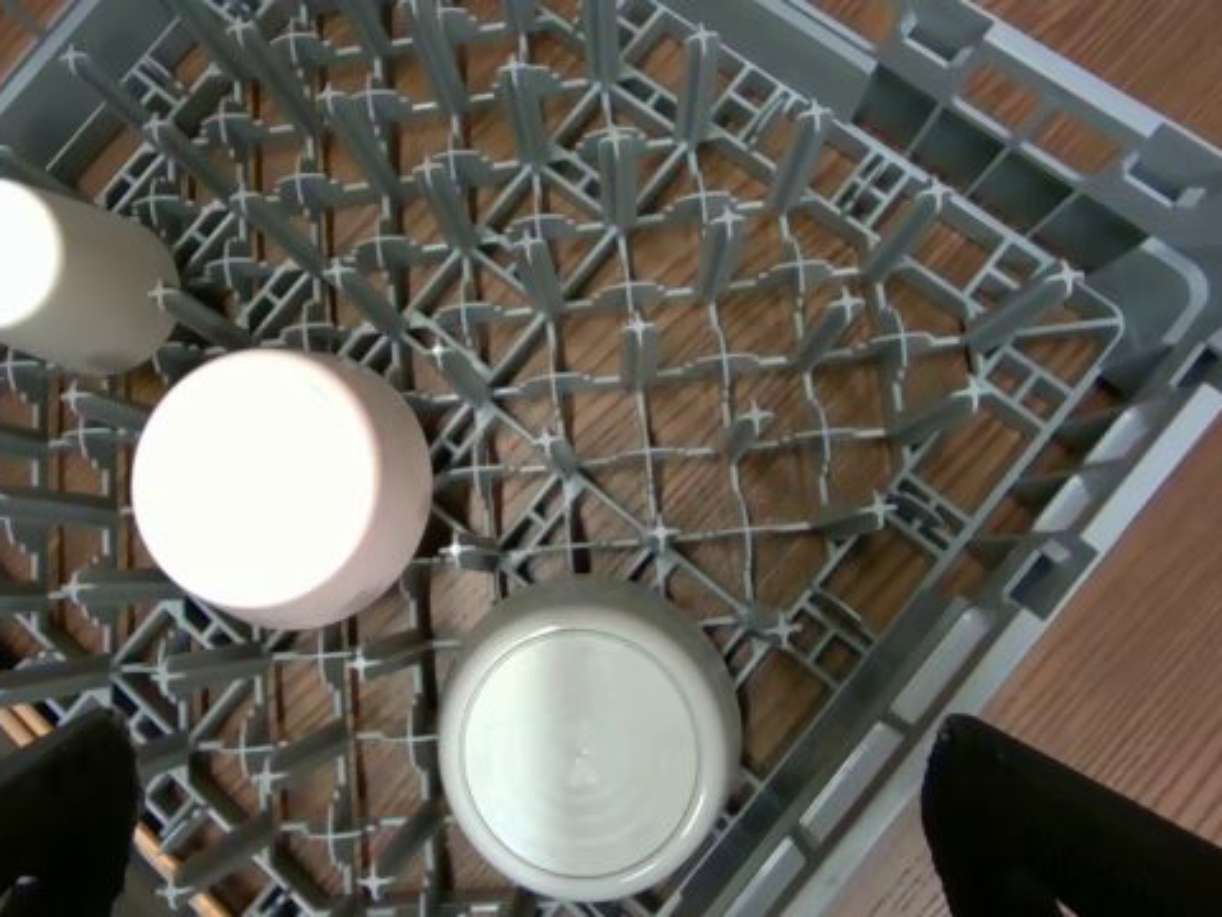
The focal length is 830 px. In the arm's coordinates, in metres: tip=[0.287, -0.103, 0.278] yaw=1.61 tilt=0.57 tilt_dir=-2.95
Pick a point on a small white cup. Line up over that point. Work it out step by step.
Small white cup: pixel (39, 268)
Spot straight below the gripper: (583, 632)
Error right in the picture: about -0.200 m
Error up in the picture: about 0.129 m
Picture right, in the arm's axes = (cos(yaw), sin(yaw)) = (cos(1.61), sin(1.61)) = (-0.039, 0.999)
Picture up, in the arm's axes = (-sin(yaw), cos(yaw)) = (-0.999, -0.039)
Move = error right * picture right + error up * picture up = -0.200 * (-0.039, 0.999) + 0.129 * (-0.999, -0.039) = (-0.121, -0.205) m
New position = tip + move = (0.287, -0.103) + (-0.121, -0.205) = (0.166, -0.308) m
Length of the move = sqrt((-0.121)^2 + (-0.205)^2) = 0.238 m
Already lined up (within 0.02 m)? 0.238 >= 0.02, so no
